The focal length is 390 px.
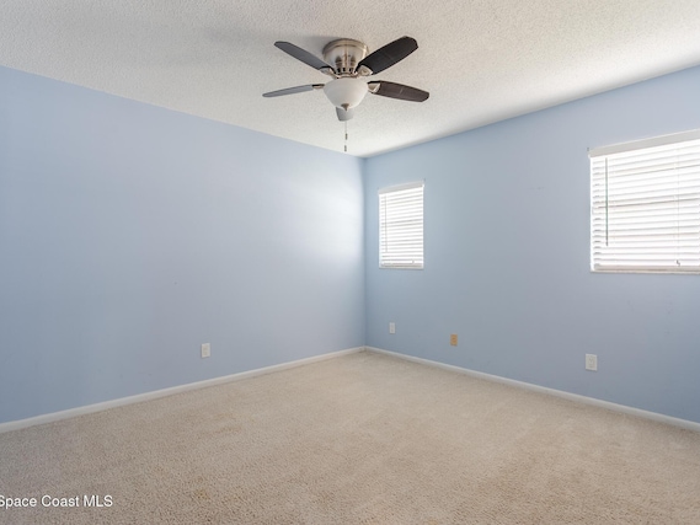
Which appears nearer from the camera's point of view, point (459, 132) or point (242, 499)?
point (242, 499)

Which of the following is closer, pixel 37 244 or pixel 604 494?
pixel 604 494

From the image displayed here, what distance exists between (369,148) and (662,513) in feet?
12.4

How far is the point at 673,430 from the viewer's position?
2.59 meters

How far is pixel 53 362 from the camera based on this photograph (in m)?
2.66

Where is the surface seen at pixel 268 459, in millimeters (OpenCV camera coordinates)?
(-465, 1124, 2187)

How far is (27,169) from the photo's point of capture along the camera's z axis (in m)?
2.58

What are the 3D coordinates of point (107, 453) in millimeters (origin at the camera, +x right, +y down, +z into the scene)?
(-1423, 1118, 2221)

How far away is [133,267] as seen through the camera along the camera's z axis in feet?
9.98

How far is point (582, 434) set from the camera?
2527mm

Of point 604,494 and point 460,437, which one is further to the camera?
point 460,437

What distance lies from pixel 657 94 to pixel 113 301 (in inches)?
168

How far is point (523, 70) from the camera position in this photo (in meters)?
2.63

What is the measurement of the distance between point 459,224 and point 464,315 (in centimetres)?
91

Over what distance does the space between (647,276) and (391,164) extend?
272 cm

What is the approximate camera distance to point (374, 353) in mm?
4678

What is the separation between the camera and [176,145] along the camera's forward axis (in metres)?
3.29

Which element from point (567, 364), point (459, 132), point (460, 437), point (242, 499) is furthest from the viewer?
point (459, 132)

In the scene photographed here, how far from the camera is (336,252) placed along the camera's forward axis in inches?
179

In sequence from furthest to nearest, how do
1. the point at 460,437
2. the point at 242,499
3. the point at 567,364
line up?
the point at 567,364 > the point at 460,437 > the point at 242,499

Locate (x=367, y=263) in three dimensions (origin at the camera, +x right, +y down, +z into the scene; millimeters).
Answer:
(213, 14, 4863)

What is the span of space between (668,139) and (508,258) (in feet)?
4.54

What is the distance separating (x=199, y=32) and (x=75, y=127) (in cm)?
137
